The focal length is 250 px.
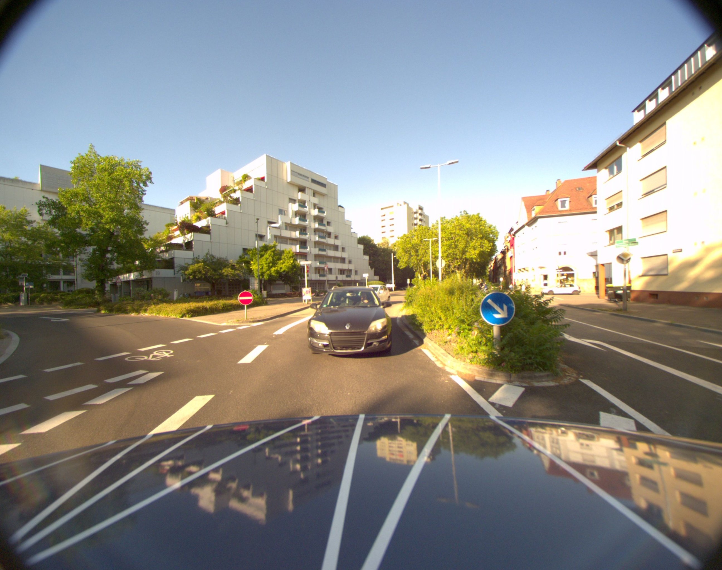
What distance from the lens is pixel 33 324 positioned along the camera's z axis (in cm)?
1342

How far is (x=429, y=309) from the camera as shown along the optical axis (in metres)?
7.36

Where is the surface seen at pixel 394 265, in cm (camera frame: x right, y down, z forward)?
(969, -680, 7704)

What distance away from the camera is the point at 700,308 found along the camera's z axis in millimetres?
13705

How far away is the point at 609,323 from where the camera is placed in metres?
10.7

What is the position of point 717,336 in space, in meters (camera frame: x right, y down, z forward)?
(11.15, 1.54, 7.97)

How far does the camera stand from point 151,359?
19.8 feet

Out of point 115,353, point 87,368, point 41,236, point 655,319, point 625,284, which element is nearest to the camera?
point 87,368

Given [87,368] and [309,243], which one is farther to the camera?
[309,243]

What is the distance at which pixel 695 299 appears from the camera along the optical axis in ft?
46.2

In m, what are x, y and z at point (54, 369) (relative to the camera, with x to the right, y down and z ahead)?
(-6.70, 1.77, 5.51)

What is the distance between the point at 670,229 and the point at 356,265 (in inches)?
2162

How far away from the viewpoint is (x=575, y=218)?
36.8m

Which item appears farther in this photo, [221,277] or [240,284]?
[240,284]

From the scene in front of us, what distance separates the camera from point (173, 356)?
6.26m

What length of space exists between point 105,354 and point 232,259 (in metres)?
38.1

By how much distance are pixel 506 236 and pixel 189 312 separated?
75023mm

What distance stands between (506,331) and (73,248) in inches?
1511

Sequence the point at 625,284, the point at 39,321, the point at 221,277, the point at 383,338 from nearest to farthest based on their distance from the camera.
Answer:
the point at 383,338 < the point at 39,321 < the point at 625,284 < the point at 221,277

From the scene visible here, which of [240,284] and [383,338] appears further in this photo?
[240,284]

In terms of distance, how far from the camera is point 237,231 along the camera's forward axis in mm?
41903

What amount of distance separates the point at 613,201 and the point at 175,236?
184 ft

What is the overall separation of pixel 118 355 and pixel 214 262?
109 ft
